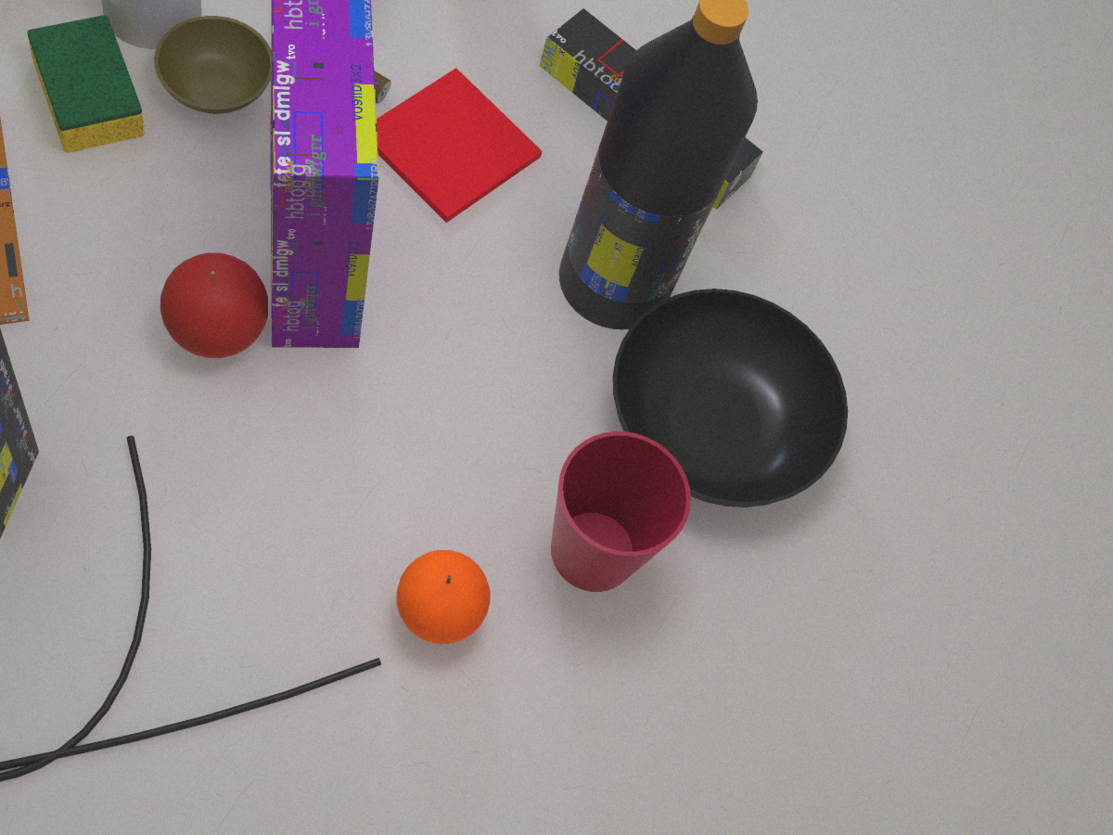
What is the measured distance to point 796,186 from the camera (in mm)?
1231

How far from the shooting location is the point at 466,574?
976 mm

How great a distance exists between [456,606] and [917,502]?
37.1 centimetres

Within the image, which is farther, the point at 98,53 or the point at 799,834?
the point at 98,53

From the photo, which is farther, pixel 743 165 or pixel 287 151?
pixel 743 165

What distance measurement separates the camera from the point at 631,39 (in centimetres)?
126.9

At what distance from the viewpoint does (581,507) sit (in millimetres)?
1055

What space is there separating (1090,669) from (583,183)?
528 mm

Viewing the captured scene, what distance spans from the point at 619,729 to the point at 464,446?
22.8 centimetres

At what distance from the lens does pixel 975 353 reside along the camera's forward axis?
1.189 metres

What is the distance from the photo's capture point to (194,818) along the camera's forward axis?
933mm

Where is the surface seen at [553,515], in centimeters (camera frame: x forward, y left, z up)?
(106.5, 0.2, -6.9)

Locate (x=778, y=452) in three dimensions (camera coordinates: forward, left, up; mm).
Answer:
(1110, -164, -26)

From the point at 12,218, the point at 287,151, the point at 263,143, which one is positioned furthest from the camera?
the point at 263,143

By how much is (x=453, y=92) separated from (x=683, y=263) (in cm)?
25.5

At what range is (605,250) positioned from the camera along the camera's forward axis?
105.9 cm

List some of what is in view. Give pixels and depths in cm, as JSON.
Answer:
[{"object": "cup", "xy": [616, 508], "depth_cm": 105.7}, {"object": "sponge", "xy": [86, 83], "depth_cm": 111.5}]

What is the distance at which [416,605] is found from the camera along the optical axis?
968 millimetres
